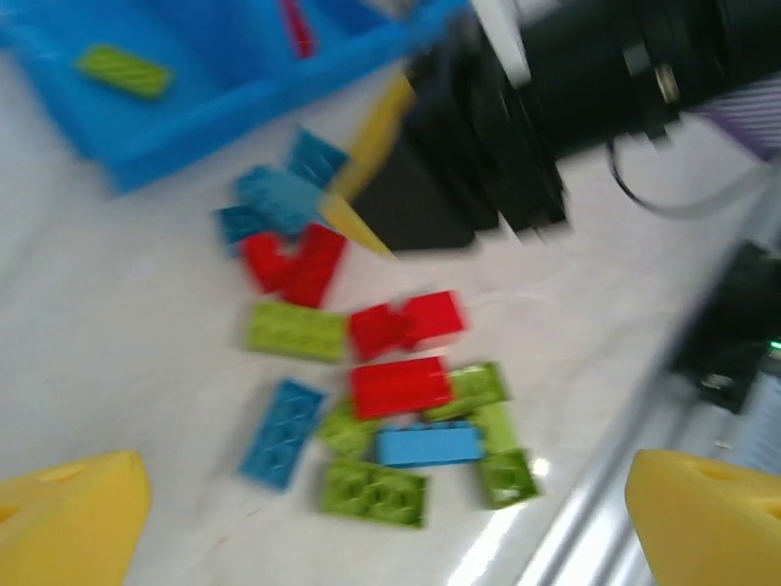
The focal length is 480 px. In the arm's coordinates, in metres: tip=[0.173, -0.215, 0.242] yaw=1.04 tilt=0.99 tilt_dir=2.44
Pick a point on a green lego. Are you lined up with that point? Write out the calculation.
Green lego: at (367, 491)
Going straight down, the gripper lands at: (292, 534)
Gap right in the picture ≈ 0.041 m
Gap up in the picture ≈ 0.024 m
Picture right, in the arm's axes = (cos(yaw), sin(yaw)) = (cos(1.04), sin(1.04)) = (0.506, 0.862)
Picture up, in the arm's axes = (-sin(yaw), cos(yaw)) = (-0.862, 0.506)
Move = gap right · picture right + gap up · picture up = 0.041 · (0.506, 0.862) + 0.024 · (-0.862, 0.506) = (0.000, 0.047) m
Target = tip + move = (0.173, -0.215) + (0.000, 0.047) = (0.173, -0.168) m
Distance to move = √(0.000² + 0.047²) = 0.047 m
Lined up (within 0.02 m)? 0.047 ≥ 0.02, so no
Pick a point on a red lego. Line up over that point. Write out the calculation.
Red lego: at (410, 385)
Going straight down, the gripper lands at: (292, 534)
Gap right in the picture ≈ 0.064 m
Gap up in the picture ≈ 0.086 m
Picture right, in the arm's axes = (cos(yaw), sin(yaw)) = (cos(1.04), sin(1.04)) = (0.506, 0.862)
Picture up, in the arm's axes = (-sin(yaw), cos(yaw)) = (-0.862, 0.506)
Move = gap right · picture right + gap up · picture up = 0.064 · (0.506, 0.862) + 0.086 · (-0.862, 0.506) = (-0.042, 0.099) m
Target = tip + move = (0.173, -0.215) + (-0.042, 0.099) = (0.131, -0.116) m
Distance to move = √((-0.042)² + 0.099²) = 0.108 m
Lined up before moving (within 0.02 m)? 0.108 ≥ 0.02, so no
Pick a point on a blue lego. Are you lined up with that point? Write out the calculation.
Blue lego: at (291, 418)
Going straight down, the gripper lands at: (292, 534)
Gap right in the picture ≈ -0.008 m
Gap up in the picture ≈ 0.064 m
Picture right, in the arm's axes = (cos(yaw), sin(yaw)) = (cos(1.04), sin(1.04)) = (0.506, 0.862)
Picture up, in the arm's axes = (-sin(yaw), cos(yaw)) = (-0.862, 0.506)
Move = gap right · picture right + gap up · picture up = -0.008 · (0.506, 0.862) + 0.064 · (-0.862, 0.506) = (-0.059, 0.025) m
Target = tip + move = (0.173, -0.215) + (-0.059, 0.025) = (0.114, -0.190) m
Distance to move = √((-0.059)² + 0.025²) = 0.064 m
Lined up (within 0.02 m)? 0.064 ≥ 0.02, so no
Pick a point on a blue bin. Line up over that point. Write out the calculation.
Blue bin: at (228, 54)
Going straight down, the gripper lands at: (292, 534)
Gap right in the picture ≈ -0.087 m
Gap up in the picture ≈ 0.344 m
Picture right, in the arm's axes = (cos(yaw), sin(yaw)) = (cos(1.04), sin(1.04)) = (0.506, 0.862)
Picture up, in the arm's axes = (-sin(yaw), cos(yaw)) = (-0.862, 0.506)
Move = gap right · picture right + gap up · picture up = -0.087 · (0.506, 0.862) + 0.344 · (-0.862, 0.506) = (-0.341, 0.099) m
Target = tip + move = (0.173, -0.215) + (-0.341, 0.099) = (-0.168, -0.116) m
Distance to move = √((-0.341)² + 0.099²) = 0.355 m
Lined up before moving (within 0.02 m)? 0.355 ≥ 0.02, so no
